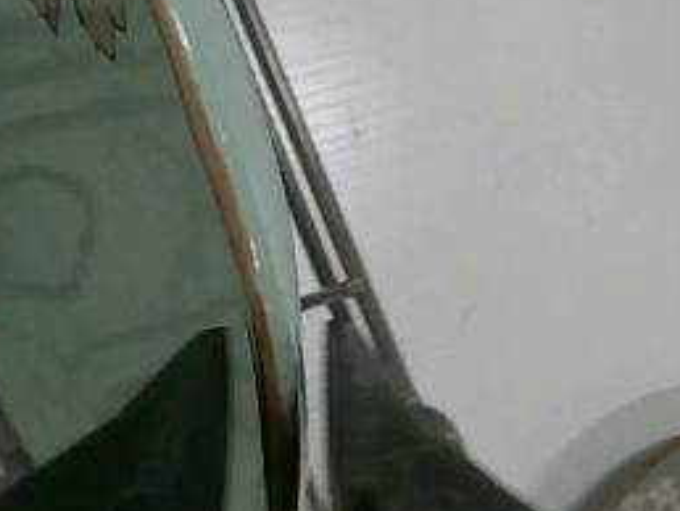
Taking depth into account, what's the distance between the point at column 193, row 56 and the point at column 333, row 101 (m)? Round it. I'd say 0.22 metres.
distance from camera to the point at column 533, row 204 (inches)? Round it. 15 inches from the camera.
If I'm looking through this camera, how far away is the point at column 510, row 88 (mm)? The camera is 383 millimetres from the point at column 510, row 88.
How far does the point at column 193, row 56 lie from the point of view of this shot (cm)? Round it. It's 13 centimetres away.
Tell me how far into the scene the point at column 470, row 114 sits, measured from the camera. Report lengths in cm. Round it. I'd estimate 38 centimetres.
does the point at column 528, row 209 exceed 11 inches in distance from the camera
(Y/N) Y
